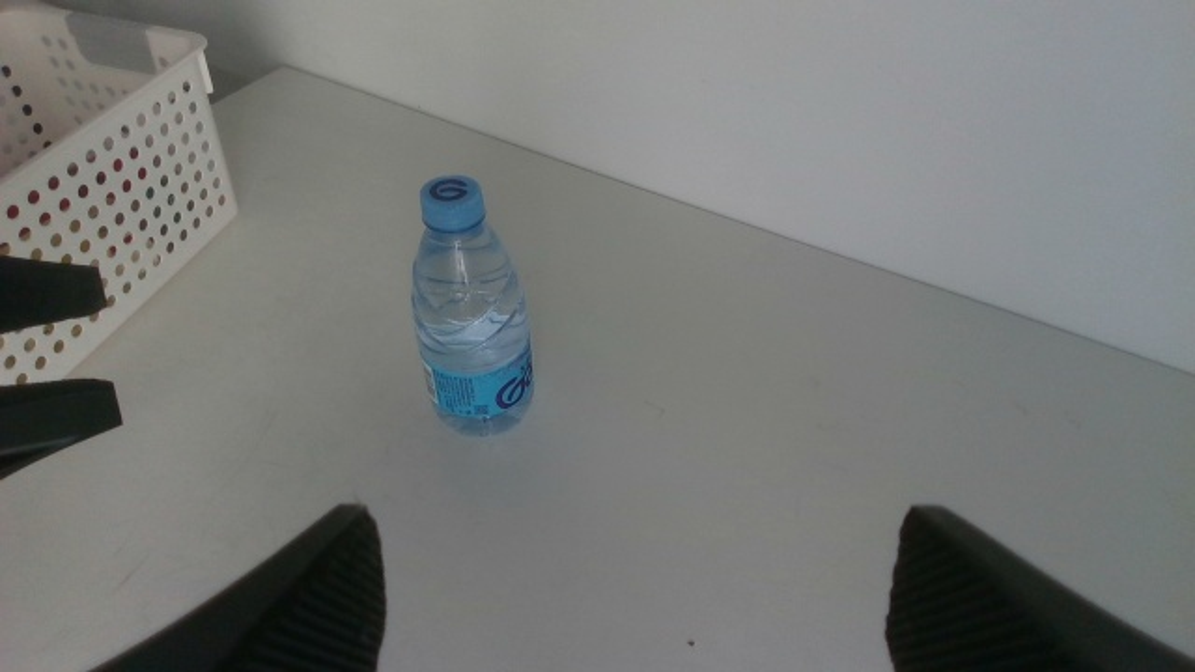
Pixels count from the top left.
Ignoring perspective, the bigger of the blue cap at (450, 195) and the bottle is the bottle.
Left/right direction to push the basket at (118, 202) to the bottle: right.
If the robot picked up the basket at (118, 202), it would carry it to the blue cap at (450, 195) by moving it to the right in the frame.
